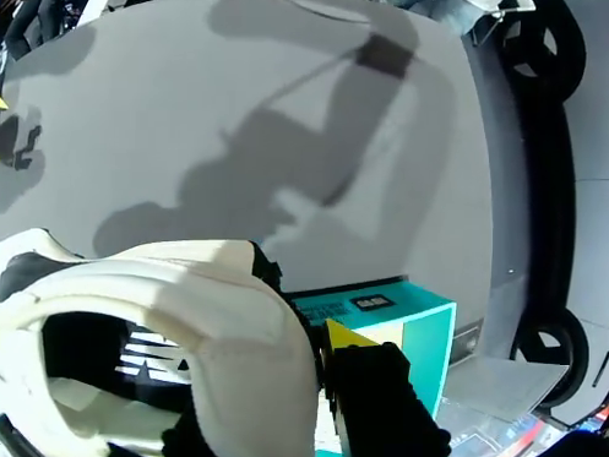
Between the spot at [179, 140] and the spot at [460, 240], what's closest to the camera?
The spot at [179, 140]
In terms of distance from the camera, does the spot at [477, 359] exceed the spot at [355, 148]? (Y/N)
Y
Camera-to-spot at [313, 283] range?
42.2 cm
I'd like to know the distance between the spot at [460, 240] and the spot at [179, 140].
57.2 cm
How far back from the lens is the spot at [190, 55]?
35.1 cm
What depth does the camera see the spot at [311, 16] at?
38.7 cm
